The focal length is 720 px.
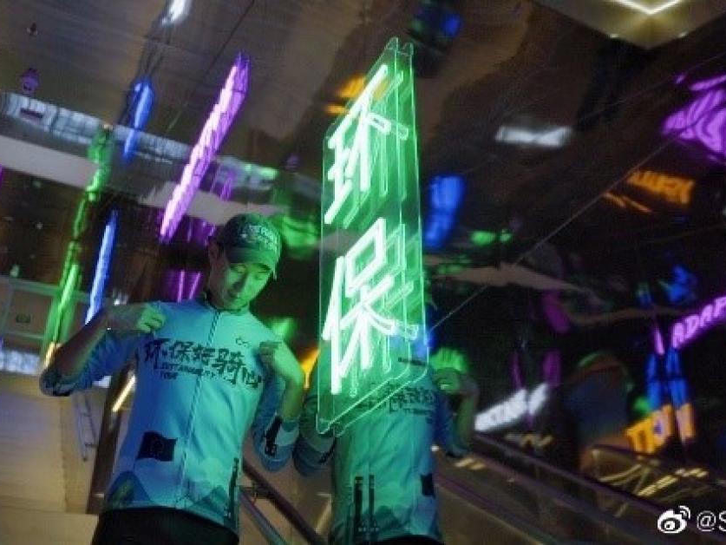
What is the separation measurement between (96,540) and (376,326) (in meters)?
1.24

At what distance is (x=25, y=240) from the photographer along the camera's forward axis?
1192 cm

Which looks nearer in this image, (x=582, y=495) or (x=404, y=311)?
(x=404, y=311)

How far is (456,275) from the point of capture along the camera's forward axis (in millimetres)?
7413

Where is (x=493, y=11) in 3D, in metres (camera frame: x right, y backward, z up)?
(0.86, -4.71, 1.71)

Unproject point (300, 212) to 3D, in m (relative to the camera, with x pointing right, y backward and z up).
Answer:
(-0.69, -8.00, 0.67)

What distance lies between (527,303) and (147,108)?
415 cm

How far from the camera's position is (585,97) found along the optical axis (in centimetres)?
531

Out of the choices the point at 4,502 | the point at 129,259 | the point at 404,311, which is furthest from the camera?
the point at 129,259

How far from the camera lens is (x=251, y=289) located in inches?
94.9

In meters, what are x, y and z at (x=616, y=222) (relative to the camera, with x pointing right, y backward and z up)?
(2.36, -6.69, 0.46)

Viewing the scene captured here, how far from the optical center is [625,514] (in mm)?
4766

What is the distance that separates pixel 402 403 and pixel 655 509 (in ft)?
5.56

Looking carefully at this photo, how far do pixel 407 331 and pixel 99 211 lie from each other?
810 cm

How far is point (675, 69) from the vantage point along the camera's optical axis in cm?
496

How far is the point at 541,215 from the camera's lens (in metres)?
6.43

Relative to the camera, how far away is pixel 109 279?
12.0 m

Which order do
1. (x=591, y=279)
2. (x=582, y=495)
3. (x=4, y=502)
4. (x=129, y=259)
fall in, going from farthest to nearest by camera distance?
(x=129, y=259) → (x=591, y=279) → (x=582, y=495) → (x=4, y=502)

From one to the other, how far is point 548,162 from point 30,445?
4.99 meters

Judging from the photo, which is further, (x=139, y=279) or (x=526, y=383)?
(x=139, y=279)

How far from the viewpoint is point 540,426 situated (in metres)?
6.99

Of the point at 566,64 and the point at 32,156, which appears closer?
the point at 566,64

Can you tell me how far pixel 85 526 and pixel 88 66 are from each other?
3687 mm
